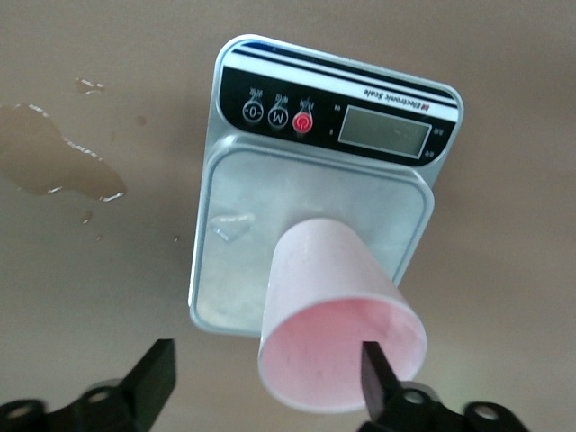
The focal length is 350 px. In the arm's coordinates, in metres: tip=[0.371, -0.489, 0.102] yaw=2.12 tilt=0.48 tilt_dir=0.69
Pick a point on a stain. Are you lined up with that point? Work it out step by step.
Stain: at (40, 159)
Spot straight below the gripper: (267, 324)
Error right in the picture ≈ -0.143 m
Error up in the picture ≈ 0.056 m
Picture right, in the arm's axes = (cos(yaw), sin(yaw)) = (cos(2.12), sin(2.12)) = (-0.522, 0.853)
Picture up, in the arm's axes = (-sin(yaw), cos(yaw)) = (-0.853, -0.522)
Move = error right × picture right + error up × picture up = -0.143 × (-0.522, 0.853) + 0.056 × (-0.853, -0.522) = (0.027, -0.151) m
Target = tip + move = (0.371, -0.489) + (0.027, -0.151) = (0.398, -0.640) m
Length of the move = √(0.027² + (-0.151)²) = 0.153 m
Lined up (within 0.02 m)? 0.153 ≥ 0.02, so no
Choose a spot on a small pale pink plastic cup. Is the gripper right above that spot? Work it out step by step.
Small pale pink plastic cup: at (333, 299)
Spot straight below the gripper: (267, 324)
Error right in the picture ≈ 0.031 m
Error up in the picture ≈ 0.023 m
Picture right, in the arm's axes = (cos(yaw), sin(yaw)) = (cos(2.12), sin(2.12)) = (-0.522, 0.853)
Picture up, in the arm's axes = (-sin(yaw), cos(yaw)) = (-0.853, -0.522)
Move = error right × picture right + error up × picture up = 0.031 × (-0.522, 0.853) + 0.023 × (-0.853, -0.522) = (-0.036, 0.014) m
Target = tip + move = (0.371, -0.489) + (-0.036, 0.014) = (0.335, -0.475) m
Length of the move = √((-0.036)² + 0.014²) = 0.039 m
Lined up (within 0.02 m)? 0.039 ≥ 0.02, so no
